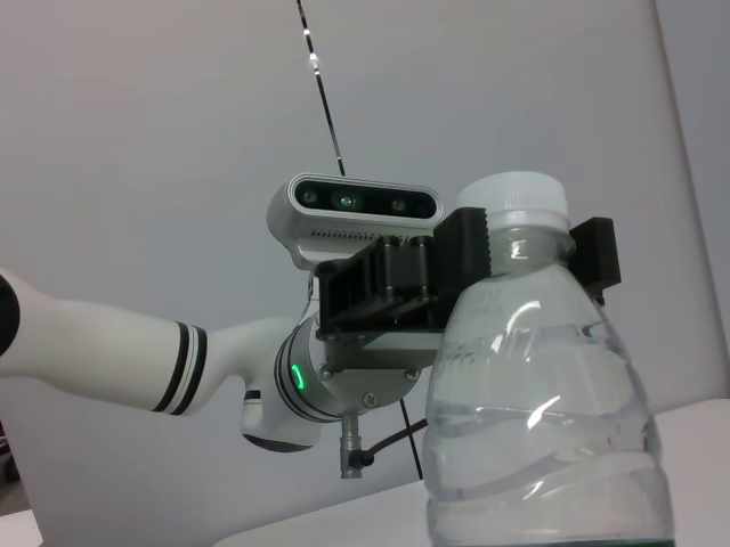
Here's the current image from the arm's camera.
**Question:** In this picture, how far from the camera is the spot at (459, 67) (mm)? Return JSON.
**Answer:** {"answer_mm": 727}

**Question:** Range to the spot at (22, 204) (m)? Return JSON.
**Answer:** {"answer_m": 0.686}

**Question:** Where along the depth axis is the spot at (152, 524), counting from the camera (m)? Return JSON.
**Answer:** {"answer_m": 0.735}

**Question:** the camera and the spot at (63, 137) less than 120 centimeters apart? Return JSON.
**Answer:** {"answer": true}

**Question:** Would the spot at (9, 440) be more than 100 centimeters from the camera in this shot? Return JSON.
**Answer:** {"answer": false}

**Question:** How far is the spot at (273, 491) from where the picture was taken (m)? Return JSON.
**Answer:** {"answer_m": 0.754}

